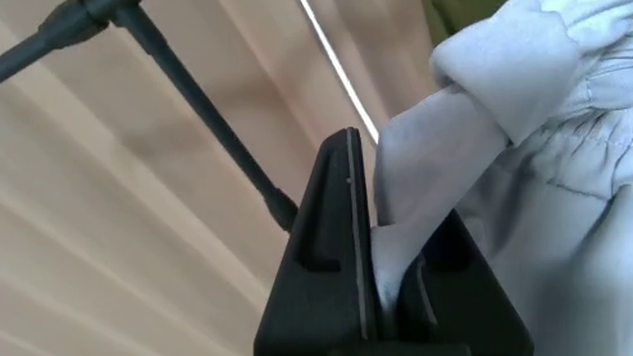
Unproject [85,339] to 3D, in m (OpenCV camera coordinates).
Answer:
(-0.568, 0.399, 1.058)

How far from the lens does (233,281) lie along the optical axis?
0.98 meters

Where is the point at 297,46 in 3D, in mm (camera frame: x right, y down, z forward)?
(-27, -200, 625)

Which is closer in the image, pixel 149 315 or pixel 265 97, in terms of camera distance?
pixel 265 97

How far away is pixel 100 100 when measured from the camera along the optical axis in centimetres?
65.4

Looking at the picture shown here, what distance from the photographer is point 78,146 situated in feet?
2.32

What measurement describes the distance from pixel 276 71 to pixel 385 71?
6.86 inches

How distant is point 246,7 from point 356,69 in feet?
0.63

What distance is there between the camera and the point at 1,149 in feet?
2.29

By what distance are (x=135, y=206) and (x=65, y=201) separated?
0.12 m

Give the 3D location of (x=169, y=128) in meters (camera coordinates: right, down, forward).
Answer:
(-0.239, -0.082, 0.689)

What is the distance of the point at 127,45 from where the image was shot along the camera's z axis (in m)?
0.60

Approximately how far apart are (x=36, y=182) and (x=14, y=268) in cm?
25.1

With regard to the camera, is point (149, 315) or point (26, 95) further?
point (149, 315)

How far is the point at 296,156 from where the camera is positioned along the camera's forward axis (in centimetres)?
76.0

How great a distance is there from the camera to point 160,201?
802 mm

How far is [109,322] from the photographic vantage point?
3.351 ft

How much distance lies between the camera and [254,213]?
0.83 metres

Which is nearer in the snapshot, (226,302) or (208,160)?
(208,160)

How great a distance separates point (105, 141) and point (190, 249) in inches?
11.58

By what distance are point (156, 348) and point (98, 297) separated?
0.828 feet
